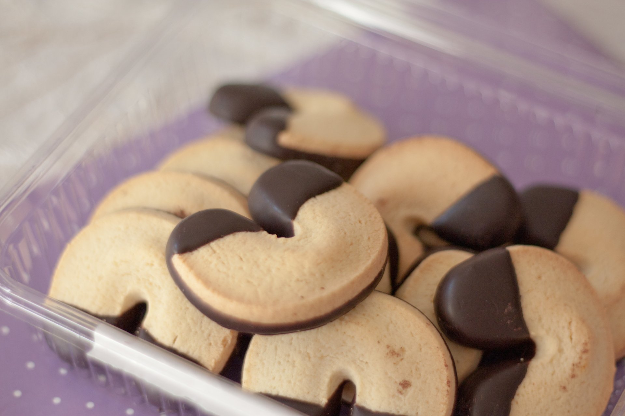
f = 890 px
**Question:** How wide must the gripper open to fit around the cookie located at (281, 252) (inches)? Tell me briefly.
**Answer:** 2.4 in, roughly.

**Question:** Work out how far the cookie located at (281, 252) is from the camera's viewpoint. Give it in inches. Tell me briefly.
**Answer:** Around 10.2 in.

